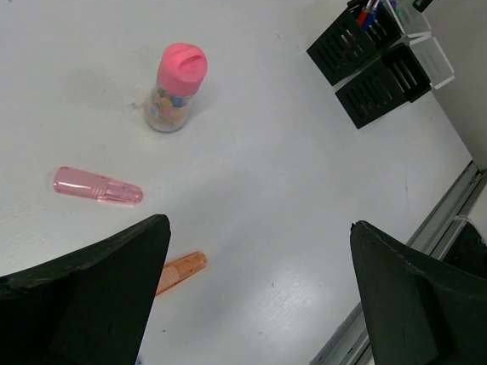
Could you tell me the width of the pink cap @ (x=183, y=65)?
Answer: I'd put it at 4.0 cm.
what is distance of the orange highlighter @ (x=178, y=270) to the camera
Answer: Looks like 36.6 cm.
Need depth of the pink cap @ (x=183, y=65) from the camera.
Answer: About 30.1 cm from the camera.
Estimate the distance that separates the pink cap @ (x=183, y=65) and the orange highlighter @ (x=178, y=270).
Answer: 21.3 cm or so.
